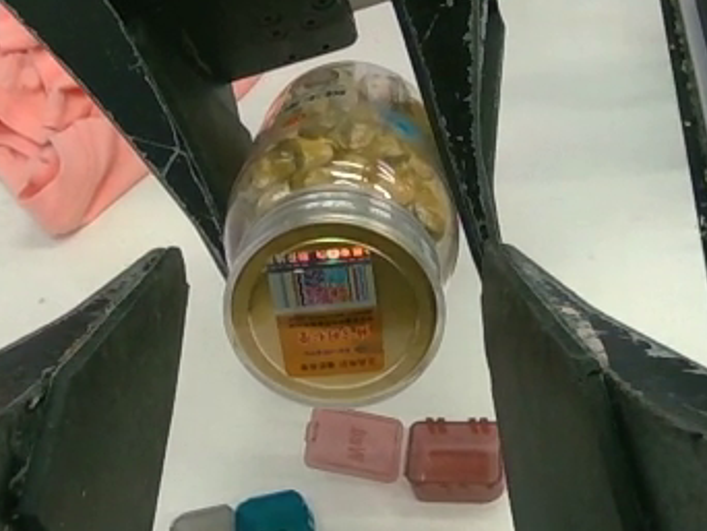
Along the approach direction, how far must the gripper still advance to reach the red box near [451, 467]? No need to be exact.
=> About 27 millimetres
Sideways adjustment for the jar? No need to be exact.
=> 2 millimetres right
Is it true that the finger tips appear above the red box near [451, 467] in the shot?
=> Yes
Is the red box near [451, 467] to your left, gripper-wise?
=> No
